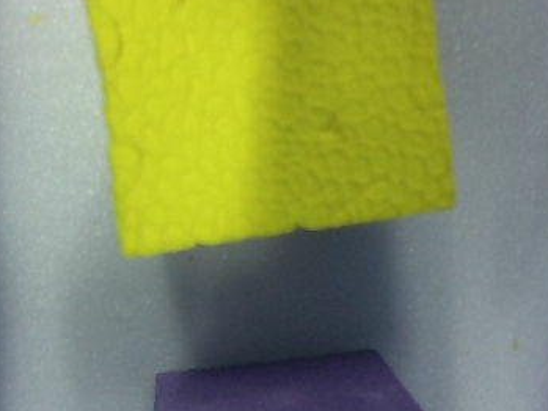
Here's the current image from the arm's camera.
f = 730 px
Need depth of the spot at (193,98) from the camera. Reply in plain English.

It's 118 mm away.

From where the camera is, is the spot at (536,159) the more distant one compared to the spot at (379,129)? (Y/N)

Y

how far between the spot at (379,129) and the spot at (123,154)
Reply in plain English.

Around 42 mm.

Would you say the spot at (123,154) lies more than 300 mm from where the camera is? (Y/N)

N

